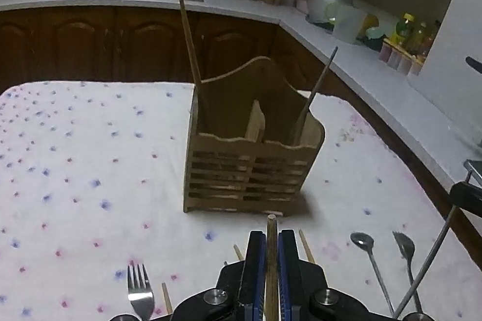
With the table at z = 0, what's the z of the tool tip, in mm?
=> 185
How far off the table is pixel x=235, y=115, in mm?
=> 104
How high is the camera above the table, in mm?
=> 291
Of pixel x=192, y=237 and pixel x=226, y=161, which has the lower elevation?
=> pixel x=192, y=237
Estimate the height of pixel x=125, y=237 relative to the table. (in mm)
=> 0
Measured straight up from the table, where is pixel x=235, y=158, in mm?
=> 87
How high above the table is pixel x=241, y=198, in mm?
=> 26
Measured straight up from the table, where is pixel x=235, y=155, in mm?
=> 92
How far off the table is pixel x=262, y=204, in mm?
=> 16
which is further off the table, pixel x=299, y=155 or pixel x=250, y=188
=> pixel x=299, y=155
